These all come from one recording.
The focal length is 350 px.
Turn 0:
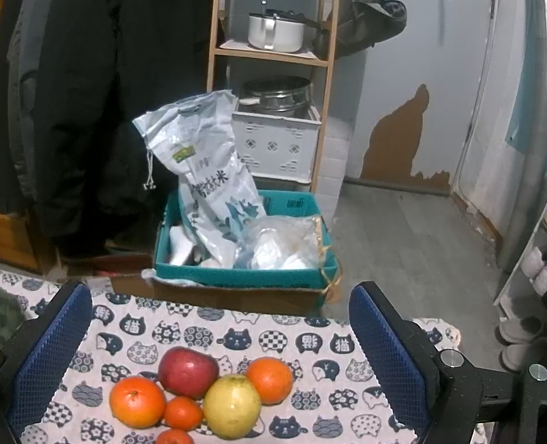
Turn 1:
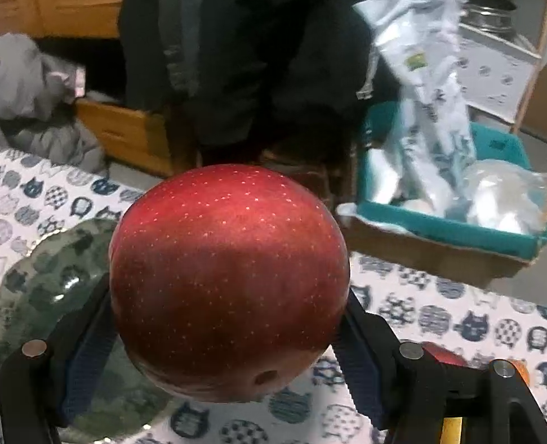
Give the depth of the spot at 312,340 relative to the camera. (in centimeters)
I'd estimate 9.0 centimetres.
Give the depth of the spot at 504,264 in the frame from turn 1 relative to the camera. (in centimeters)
Maybe 50.0 centimetres.
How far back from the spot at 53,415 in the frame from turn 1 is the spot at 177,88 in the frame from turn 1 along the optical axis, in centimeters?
by 53.7 centimetres
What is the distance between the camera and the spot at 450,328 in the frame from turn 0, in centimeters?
Depth: 51.7 centimetres.
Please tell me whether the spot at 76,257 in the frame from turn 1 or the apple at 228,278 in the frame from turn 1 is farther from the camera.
That's the spot at 76,257 in the frame from turn 1.
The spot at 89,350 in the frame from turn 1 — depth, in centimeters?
The depth is 7.9 centimetres.
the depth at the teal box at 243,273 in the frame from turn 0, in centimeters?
About 63.9 centimetres.
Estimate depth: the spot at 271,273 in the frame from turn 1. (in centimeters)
It's roughly 8.2 centimetres from the lens.
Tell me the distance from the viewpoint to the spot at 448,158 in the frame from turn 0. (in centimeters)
It's roughly 175.8 centimetres from the lens.
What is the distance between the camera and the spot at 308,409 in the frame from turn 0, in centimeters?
Roughly 41.8 centimetres from the viewpoint.
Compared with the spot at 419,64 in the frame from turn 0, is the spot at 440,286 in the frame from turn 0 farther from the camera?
No
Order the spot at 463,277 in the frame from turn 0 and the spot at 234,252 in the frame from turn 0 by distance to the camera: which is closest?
Looks like the spot at 234,252 in the frame from turn 0.
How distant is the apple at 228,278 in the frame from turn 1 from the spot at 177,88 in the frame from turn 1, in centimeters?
roughly 60.0 centimetres
